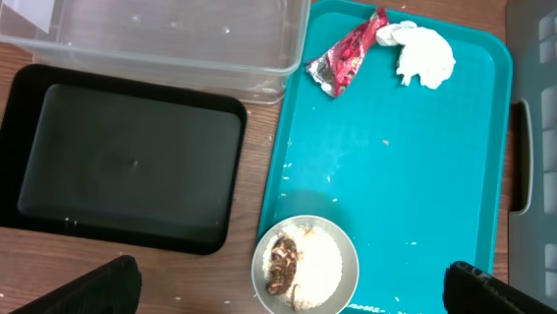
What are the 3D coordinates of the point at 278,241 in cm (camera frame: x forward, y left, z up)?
(38.3, 0.0, -10.2)

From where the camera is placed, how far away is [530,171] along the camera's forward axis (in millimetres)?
390

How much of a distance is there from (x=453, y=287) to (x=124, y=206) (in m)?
0.390

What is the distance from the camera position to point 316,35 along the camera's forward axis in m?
0.436

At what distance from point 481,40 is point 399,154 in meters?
0.206

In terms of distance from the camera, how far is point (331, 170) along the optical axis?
1.349ft

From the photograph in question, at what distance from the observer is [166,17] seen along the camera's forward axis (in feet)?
1.410

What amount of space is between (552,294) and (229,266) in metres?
0.379

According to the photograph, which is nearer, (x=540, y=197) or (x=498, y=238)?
(x=540, y=197)

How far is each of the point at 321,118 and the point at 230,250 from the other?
0.204 meters

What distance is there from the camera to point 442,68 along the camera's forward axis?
404 millimetres

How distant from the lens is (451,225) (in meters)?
0.409

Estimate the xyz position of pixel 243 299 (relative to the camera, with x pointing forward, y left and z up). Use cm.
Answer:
(38.7, 4.3, -17.4)

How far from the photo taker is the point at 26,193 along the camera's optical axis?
39.3cm

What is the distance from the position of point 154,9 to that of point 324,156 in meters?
0.296

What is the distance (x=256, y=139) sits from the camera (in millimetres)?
414

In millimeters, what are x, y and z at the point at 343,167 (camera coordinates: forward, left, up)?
(413, -85, -14)

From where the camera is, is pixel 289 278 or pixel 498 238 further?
pixel 498 238

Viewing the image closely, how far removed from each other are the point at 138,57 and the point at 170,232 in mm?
204

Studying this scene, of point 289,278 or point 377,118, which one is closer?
point 289,278

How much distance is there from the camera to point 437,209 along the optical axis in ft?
1.348
